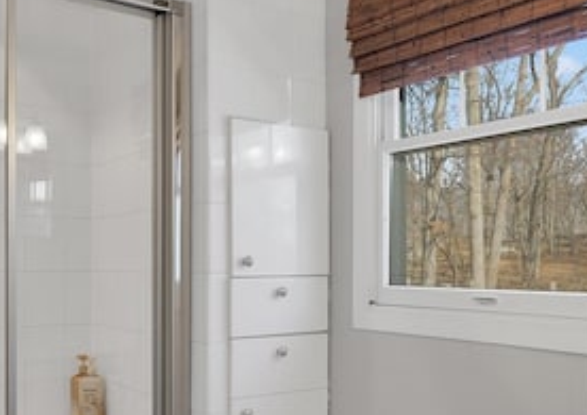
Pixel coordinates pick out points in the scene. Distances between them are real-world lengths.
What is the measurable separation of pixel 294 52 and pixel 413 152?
53 cm

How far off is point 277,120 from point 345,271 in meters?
0.55

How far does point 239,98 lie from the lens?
83.7 inches

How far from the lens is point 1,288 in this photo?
7.32 feet

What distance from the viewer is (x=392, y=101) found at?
2234 millimetres

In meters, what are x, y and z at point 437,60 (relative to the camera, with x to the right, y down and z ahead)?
(0.40, -0.42, 2.04)

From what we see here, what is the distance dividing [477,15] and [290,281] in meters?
0.93

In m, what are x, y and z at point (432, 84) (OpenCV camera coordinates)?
(0.41, -0.36, 2.13)

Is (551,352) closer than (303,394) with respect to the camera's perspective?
Yes

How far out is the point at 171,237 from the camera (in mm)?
2069

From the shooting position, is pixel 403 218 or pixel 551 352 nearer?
pixel 551 352

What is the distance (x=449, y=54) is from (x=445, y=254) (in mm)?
576

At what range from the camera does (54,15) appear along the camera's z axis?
2.21m

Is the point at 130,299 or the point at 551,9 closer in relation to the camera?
the point at 551,9

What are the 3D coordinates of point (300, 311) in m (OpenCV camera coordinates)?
(0.02, 0.35, 2.17)

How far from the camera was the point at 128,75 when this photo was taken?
2342 millimetres

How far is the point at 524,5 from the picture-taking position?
1.82m

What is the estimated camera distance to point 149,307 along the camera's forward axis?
7.01 feet

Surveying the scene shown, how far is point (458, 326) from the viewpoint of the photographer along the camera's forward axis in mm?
1912

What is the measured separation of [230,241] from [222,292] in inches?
6.4

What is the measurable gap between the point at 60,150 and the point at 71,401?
999 mm
